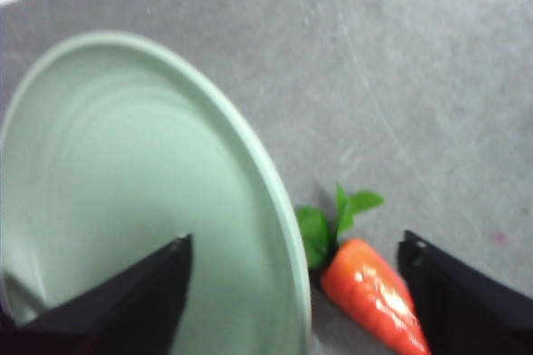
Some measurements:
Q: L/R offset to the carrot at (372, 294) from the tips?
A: 5 centimeters right
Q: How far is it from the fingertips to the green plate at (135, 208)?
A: 10 centimeters
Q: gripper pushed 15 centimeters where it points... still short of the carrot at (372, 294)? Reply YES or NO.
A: NO
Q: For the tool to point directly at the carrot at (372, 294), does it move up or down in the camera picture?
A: down
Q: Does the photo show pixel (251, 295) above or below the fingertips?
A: below
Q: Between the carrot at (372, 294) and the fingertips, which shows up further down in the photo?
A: the carrot at (372, 294)
